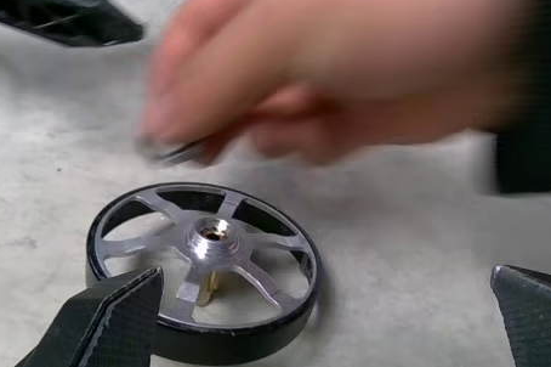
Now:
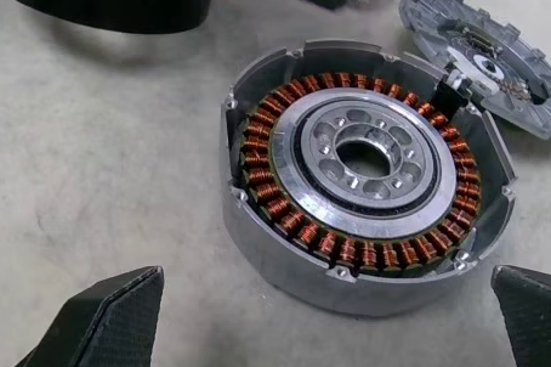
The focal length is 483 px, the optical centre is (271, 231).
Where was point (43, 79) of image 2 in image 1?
out of view
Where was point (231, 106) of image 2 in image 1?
out of view
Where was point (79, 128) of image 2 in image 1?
out of view
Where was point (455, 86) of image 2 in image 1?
out of view
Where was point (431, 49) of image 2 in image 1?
out of view
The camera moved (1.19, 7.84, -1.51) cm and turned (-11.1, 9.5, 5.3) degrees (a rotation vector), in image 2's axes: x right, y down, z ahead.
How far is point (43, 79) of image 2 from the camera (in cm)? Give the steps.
In image 1: out of view, so can't triangulate
Depth by eye ≈ 16.9 cm
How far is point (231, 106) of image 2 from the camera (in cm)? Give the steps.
In image 1: out of view, so can't triangulate
Depth by eye ≈ 14.3 cm
